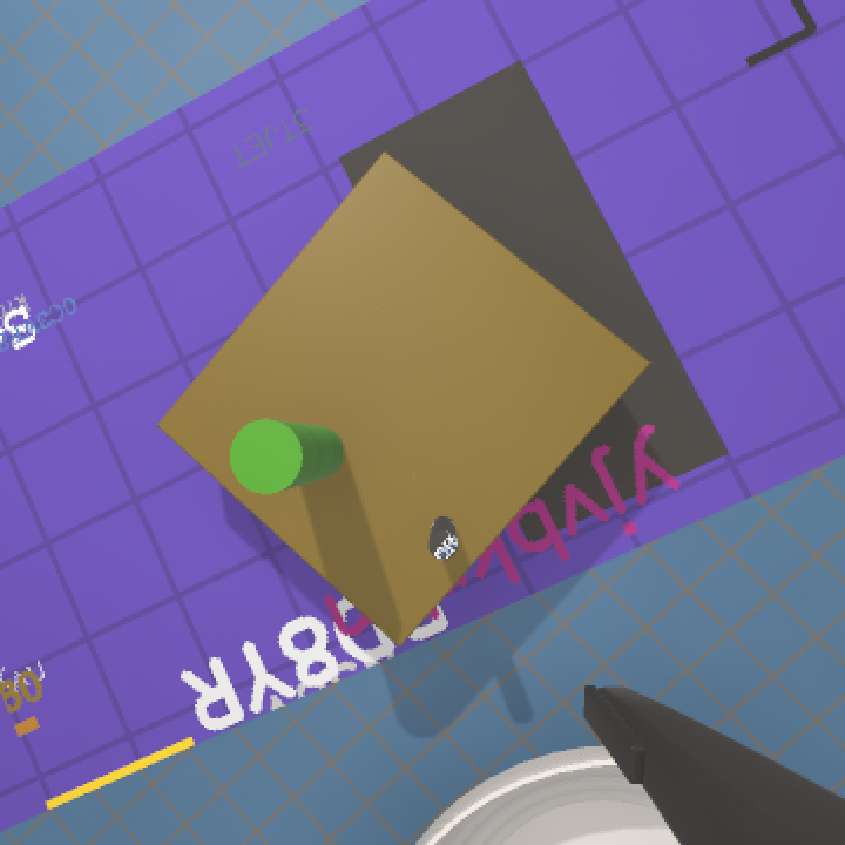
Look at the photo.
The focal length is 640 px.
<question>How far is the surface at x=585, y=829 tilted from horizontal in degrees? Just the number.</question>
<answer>0</answer>
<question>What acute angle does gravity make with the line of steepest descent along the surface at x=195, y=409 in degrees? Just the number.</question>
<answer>90</answer>
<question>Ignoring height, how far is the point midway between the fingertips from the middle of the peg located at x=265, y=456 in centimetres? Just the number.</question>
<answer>4.0</answer>
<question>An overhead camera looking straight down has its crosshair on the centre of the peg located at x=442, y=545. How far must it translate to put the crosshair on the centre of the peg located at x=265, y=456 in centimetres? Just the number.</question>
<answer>4.3</answer>
